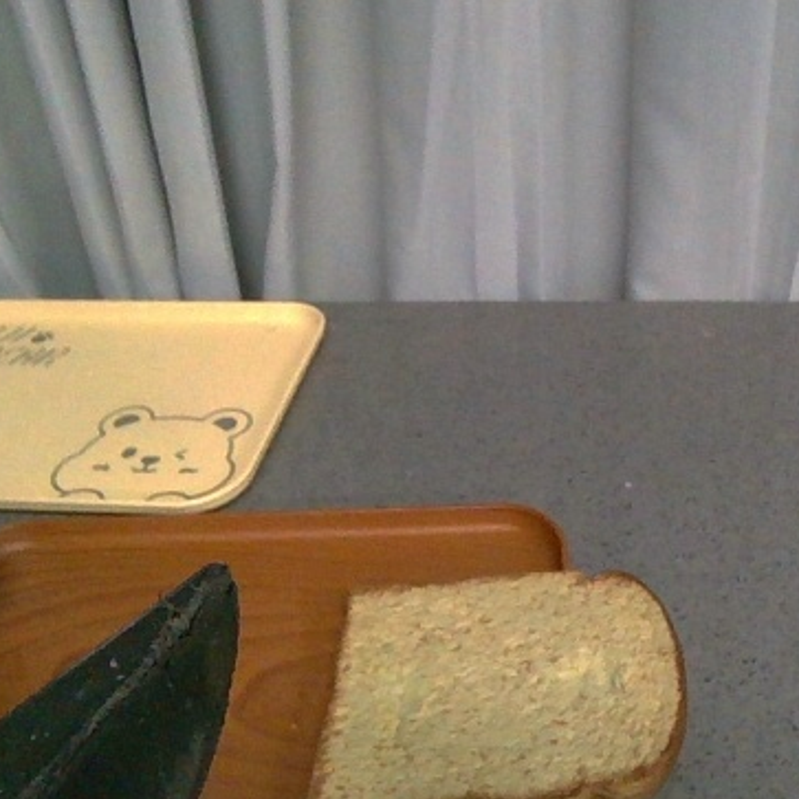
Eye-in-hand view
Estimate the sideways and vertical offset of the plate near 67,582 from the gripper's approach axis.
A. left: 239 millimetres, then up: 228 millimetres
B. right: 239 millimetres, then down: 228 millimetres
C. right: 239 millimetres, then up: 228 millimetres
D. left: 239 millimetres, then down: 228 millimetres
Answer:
D
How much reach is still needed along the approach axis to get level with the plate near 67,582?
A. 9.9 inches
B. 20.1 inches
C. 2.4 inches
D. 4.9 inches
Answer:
A
